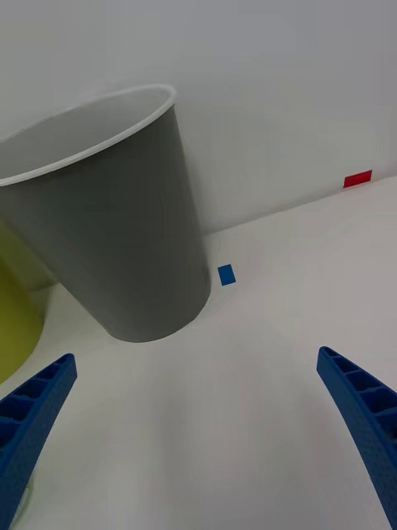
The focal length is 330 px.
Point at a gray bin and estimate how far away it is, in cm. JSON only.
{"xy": [125, 240], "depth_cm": 28.4}
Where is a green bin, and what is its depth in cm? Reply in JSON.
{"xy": [16, 306], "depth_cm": 40.1}
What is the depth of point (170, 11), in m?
0.337
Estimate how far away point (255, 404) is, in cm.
29.5
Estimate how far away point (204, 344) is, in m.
0.359
